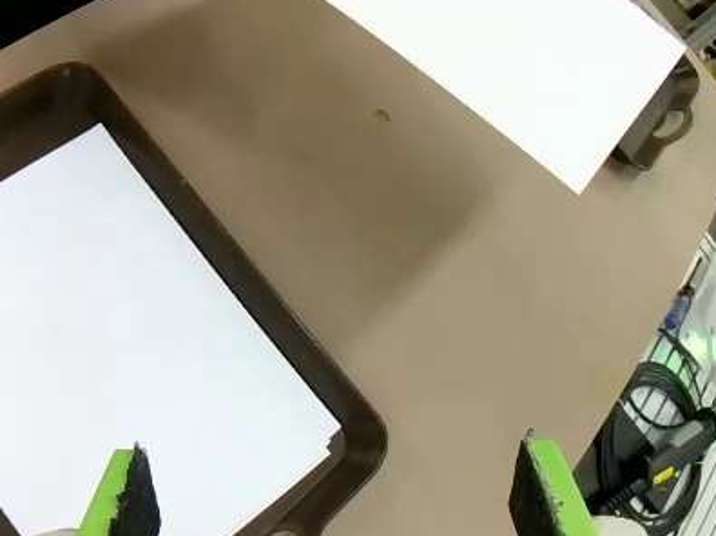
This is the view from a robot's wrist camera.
Between the surface at [506, 143] and the surface at [254, 218], the lens is nearest to the surface at [254, 218].
When the surface at [51, 176] and the surface at [548, 229] are compared by camera distance, the farther is the surface at [548, 229].
Seen from the camera, the surface at [301, 17] lies at a depth of 60 centimetres.
In camera coordinates, the surface at [691, 218] has a depth of 77 centimetres.
The distance from the camera to the surface at [51, 37] comes out to 49 centimetres.
